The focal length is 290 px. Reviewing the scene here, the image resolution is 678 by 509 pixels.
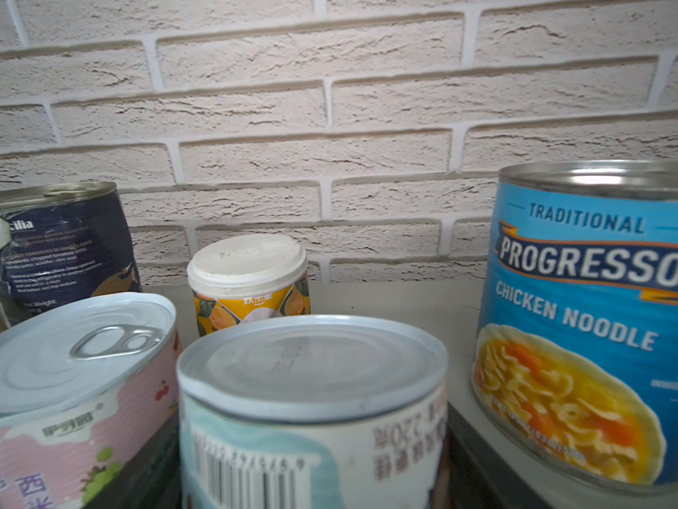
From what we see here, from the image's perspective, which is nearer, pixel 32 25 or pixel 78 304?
pixel 78 304

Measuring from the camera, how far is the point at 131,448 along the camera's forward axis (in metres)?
0.101

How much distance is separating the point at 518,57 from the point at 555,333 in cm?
28.0

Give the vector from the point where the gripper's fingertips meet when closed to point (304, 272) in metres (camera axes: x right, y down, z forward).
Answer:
(-0.010, -0.039, 0.064)

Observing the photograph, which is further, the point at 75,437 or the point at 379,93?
the point at 379,93

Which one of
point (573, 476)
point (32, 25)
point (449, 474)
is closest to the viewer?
point (449, 474)

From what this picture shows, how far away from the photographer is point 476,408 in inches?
6.30

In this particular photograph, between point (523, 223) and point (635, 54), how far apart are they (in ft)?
1.020

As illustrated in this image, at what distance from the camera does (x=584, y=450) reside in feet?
0.403

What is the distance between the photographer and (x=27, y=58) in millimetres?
268

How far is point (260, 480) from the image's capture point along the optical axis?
0.050m

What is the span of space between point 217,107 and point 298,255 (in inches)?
9.00

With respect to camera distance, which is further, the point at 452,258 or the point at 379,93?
the point at 452,258

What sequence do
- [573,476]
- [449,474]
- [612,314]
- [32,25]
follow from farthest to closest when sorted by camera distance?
[32,25] → [573,476] → [612,314] → [449,474]

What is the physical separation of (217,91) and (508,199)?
0.291 meters

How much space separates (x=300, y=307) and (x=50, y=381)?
0.105m

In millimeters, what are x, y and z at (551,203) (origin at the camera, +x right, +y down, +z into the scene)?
(75, -17, 108)

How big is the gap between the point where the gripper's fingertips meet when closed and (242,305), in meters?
0.062

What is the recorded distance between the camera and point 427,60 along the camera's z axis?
284mm

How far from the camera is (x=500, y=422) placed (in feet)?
0.481

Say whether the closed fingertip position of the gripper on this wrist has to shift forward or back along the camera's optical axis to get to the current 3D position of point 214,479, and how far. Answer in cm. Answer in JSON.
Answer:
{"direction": "back", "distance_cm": 4.2}

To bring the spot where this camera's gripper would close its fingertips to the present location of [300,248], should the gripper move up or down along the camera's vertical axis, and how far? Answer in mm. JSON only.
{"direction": "up", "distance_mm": 52}

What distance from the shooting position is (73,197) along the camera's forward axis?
152mm

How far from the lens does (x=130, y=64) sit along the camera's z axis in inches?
10.80

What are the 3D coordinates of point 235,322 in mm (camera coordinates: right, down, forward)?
(-53, 32, 140)

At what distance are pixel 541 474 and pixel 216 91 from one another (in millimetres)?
363

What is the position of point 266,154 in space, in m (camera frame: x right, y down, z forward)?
(-0.083, -0.105, 0.313)
